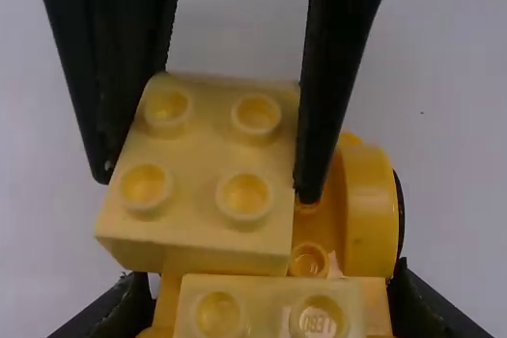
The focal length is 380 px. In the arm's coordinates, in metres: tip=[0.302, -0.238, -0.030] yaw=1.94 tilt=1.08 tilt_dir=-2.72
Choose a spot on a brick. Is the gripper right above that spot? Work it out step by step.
Brick: at (207, 173)
Spot straight below the gripper: (264, 292)
Offset right in the picture ≈ -0.006 m
Offset up in the picture ≈ 0.010 m
Picture right, in the arm's axes = (cos(yaw), sin(yaw)) = (cos(1.94), sin(1.94)) = (-0.361, 0.933)
Picture up, in the arm's axes = (-sin(yaw), cos(yaw)) = (-0.933, -0.361)
Move = offset right · picture right + offset up · picture up = -0.006 · (-0.361, 0.933) + 0.010 · (-0.933, -0.361) = (-0.007, -0.009) m
Target = tip + move = (0.302, -0.238) + (-0.007, -0.009) = (0.295, -0.247) m
Length of the move = √((-0.007)² + (-0.009)²) = 0.011 m
Lined up (within 0.02 m)? 0.011 < 0.02, so yes
